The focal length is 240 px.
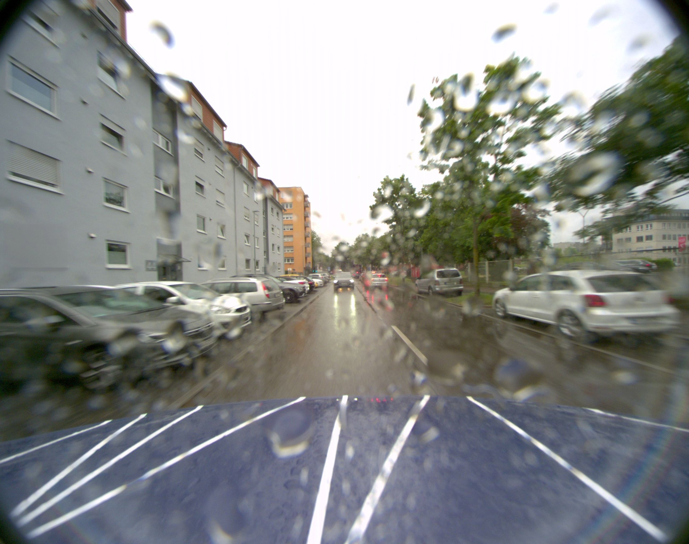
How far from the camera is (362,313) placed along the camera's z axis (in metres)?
9.67

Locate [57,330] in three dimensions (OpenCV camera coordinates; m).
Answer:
(-3.91, 0.75, 3.28)

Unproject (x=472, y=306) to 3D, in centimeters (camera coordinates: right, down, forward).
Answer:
(524, 133, 1002)

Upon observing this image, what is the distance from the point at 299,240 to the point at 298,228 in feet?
10.5

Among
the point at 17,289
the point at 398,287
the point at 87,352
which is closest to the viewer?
the point at 87,352

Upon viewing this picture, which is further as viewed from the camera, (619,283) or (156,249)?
(156,249)

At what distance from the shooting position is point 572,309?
505 centimetres

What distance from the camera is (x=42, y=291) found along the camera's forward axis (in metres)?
8.40

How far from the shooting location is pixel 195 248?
55.4 feet

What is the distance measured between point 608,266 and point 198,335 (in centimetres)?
1382

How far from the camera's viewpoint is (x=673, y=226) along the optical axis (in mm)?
79123

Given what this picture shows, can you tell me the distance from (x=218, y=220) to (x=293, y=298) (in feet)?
38.8

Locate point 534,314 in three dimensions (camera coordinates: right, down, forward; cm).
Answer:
(476, 100, 611)

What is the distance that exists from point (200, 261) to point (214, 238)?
2156 mm

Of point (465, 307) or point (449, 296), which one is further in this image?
point (449, 296)

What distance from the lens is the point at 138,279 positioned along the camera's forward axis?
12.3 m

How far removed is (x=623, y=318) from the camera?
4518 mm

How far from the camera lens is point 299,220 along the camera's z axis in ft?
200

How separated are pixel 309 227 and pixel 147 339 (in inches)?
2774

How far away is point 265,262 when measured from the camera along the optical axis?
32.4 metres

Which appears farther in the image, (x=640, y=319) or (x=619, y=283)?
(x=619, y=283)

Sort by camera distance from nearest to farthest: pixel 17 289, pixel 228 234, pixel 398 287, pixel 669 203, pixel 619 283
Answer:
pixel 619 283
pixel 17 289
pixel 669 203
pixel 228 234
pixel 398 287

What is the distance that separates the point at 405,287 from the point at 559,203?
50.0 ft
